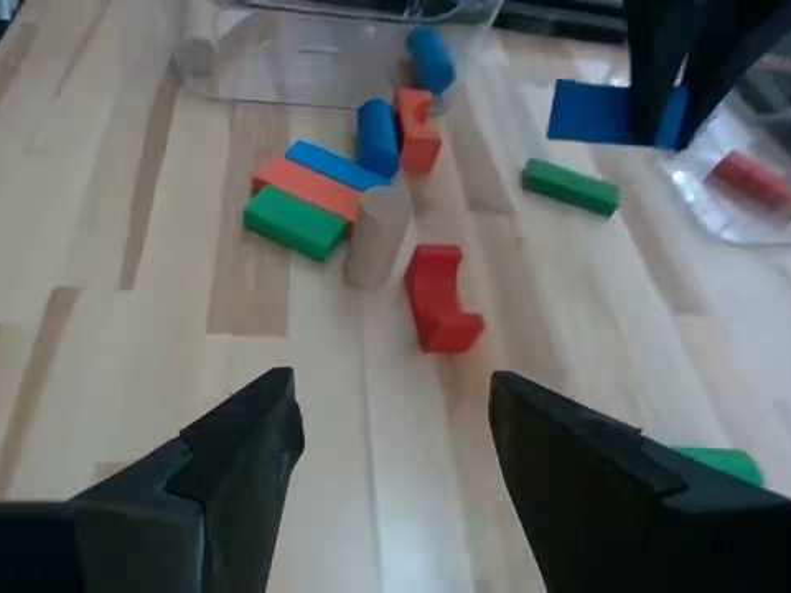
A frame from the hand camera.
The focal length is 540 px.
How wide is the wood cylinder near x=383, y=219, for grasping purposes?
=> To fit around the wood cylinder near x=383, y=219, the fingers should spread 2.7cm.
Could you tell me how long the wood cylinder near x=383, y=219 is in the real world?
=> The estimate for the length of the wood cylinder near x=383, y=219 is 6.6cm.
Given the wood cylinder near x=383, y=219 and the blue block near x=376, y=117, return the one closer to the camera.
=> Depth-wise, of the wood cylinder near x=383, y=219 and the blue block near x=376, y=117, the nearer is the wood cylinder.
I need the actual distance from the green cylinder near x=739, y=462 to the wood cylinder near x=383, y=219, not the on-screen one.
=> distance from the green cylinder near x=739, y=462 to the wood cylinder near x=383, y=219 is roughly 22.6cm
